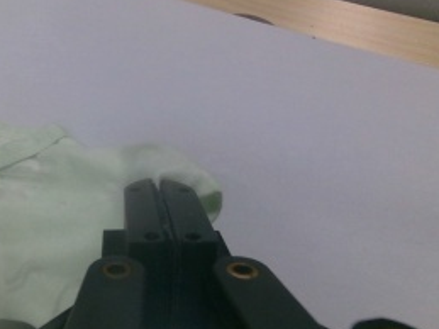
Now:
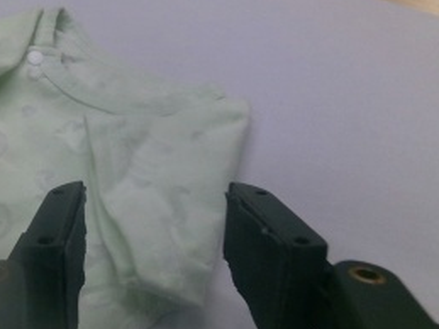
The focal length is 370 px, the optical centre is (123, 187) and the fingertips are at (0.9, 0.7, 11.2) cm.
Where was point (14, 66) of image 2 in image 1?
out of view
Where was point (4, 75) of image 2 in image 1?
out of view
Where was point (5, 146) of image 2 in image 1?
out of view
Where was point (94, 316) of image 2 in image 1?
out of view
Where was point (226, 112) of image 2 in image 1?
[62, 157]
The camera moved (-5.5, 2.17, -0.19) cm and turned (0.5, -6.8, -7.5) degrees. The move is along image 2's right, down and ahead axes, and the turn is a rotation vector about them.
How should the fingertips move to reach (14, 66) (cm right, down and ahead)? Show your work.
In image 1: out of view, so can't triangulate
Estimated depth: about 19.8 cm
Right of the camera = (x - centre x) * depth / focal length = (14 - 123) * 19.8 / 370 = -5.8 cm
Down from the camera = (y - centre y) * depth / focal length = (66 - 187) * 19.8 / 370 = -6.5 cm
Offset = (right, down, depth) - fingertips = (-5.8, -6.5, 19.8) - (0.9, 0.7, 11.2) = (-6.7, -7.2, 8.6) cm
Between the fingers? no
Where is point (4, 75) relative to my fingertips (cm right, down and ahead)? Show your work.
In image 1: out of view, so can't triangulate
Estimated depth: about 19.7 cm
Right of the camera = (x - centre x) * depth / focal length = (4 - 123) * 19.7 / 370 = -6.3 cm
Down from the camera = (y - centre y) * depth / focal length = (75 - 187) * 19.7 / 370 = -6.0 cm
Offset = (right, down, depth) - fingertips = (-6.3, -6.0, 19.7) - (0.9, 0.7, 11.2) = (-7.2, -6.7, 8.5) cm
Between the fingers? no
